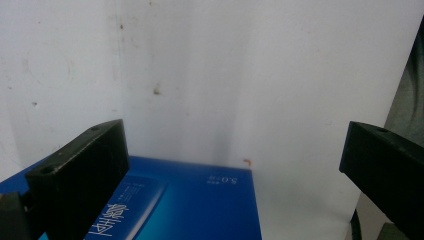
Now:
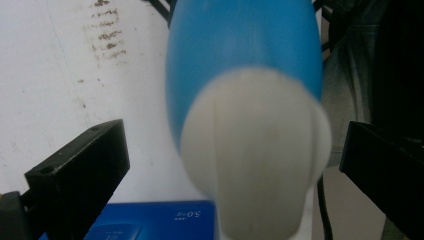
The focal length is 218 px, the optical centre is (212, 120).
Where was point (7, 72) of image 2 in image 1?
out of view
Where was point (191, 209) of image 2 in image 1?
[226, 175]
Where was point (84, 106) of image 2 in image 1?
[121, 27]
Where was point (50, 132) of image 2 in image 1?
[72, 54]
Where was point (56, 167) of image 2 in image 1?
on the gripper
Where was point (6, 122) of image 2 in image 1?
[20, 32]
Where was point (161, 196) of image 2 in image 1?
[189, 156]
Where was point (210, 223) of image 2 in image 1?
[251, 192]
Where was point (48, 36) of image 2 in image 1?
out of view
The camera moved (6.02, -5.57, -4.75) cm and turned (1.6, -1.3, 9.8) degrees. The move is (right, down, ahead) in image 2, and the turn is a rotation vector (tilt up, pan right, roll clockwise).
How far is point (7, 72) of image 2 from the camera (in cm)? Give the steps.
Same point in image 1: out of view, so can't triangulate
Depth by eye ≈ 26.8 cm
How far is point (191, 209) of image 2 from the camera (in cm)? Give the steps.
Same point in image 1: (226, 175)
Lens distortion: small
Corrected for the turn = (226, 175) rotated by (-1.6, 1.3, -9.8) degrees = (241, 178)
Disparity in x = 241 - 191 = 50 px
Pixels from centre = 241 - 212 = 29 px
Depth = (focal length * move right - pixels from centre * move ahead) / disparity = (218 * 6.02 - 29 * (-4.75)) / 50 = (1312.36 - (-137.75)) / 50 = 1450.11 / 50 = 29.0 cm
